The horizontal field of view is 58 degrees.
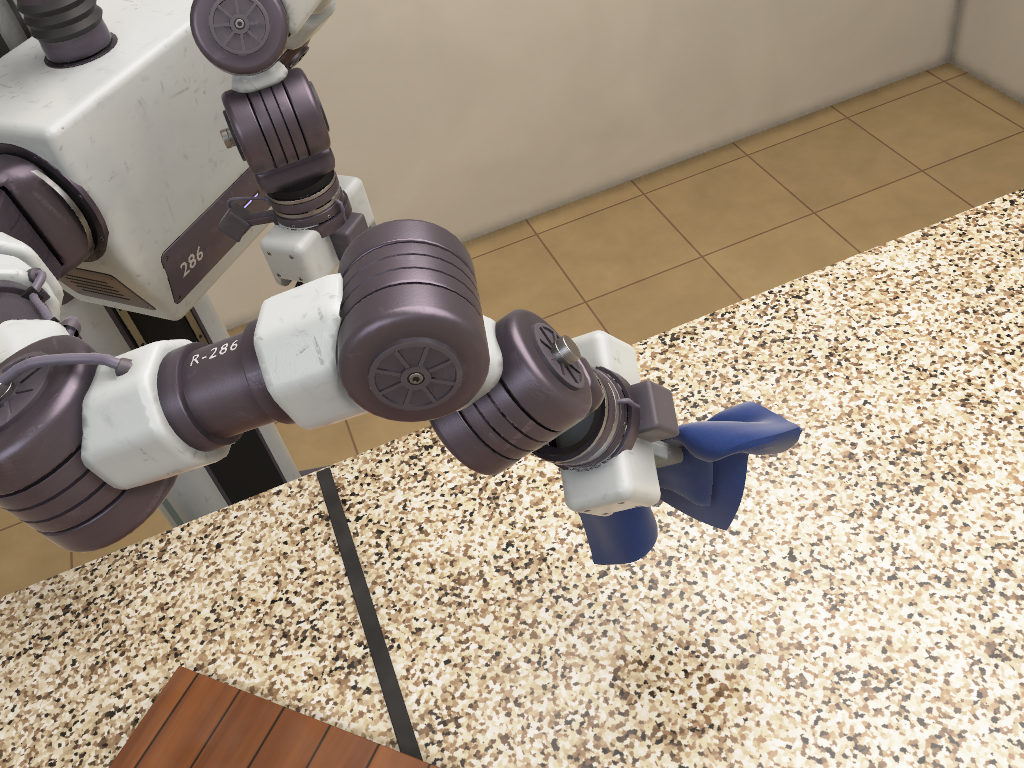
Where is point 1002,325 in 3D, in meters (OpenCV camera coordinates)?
(0.534, -0.064, 1.009)

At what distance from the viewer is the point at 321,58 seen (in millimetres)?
2059

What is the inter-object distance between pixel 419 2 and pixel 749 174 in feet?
3.295

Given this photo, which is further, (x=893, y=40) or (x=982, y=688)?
(x=893, y=40)

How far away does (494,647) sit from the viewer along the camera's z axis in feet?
2.768

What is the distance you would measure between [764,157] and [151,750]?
2.226 meters

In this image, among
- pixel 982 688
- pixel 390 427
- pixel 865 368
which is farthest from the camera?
pixel 390 427

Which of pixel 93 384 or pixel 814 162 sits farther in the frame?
pixel 814 162

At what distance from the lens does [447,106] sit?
2244 mm

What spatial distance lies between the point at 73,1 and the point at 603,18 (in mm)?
1648

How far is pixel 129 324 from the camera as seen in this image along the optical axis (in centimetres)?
112.4

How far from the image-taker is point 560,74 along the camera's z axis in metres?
2.299

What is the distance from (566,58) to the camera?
2.277 meters

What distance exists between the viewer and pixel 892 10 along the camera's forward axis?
2.541m

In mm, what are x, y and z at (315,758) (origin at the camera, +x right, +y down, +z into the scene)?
(-167, 318, 786)

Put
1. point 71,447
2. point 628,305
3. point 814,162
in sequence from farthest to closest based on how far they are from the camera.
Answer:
point 814,162
point 628,305
point 71,447

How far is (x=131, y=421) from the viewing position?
478 mm

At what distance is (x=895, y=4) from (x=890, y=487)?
6.922 feet

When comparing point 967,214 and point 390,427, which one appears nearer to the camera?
point 967,214

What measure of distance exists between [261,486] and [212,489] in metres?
0.111

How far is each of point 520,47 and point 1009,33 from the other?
52.97 inches

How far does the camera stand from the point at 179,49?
0.870 meters

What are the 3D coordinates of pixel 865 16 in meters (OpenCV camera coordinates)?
(0.962, -1.000, 2.521)
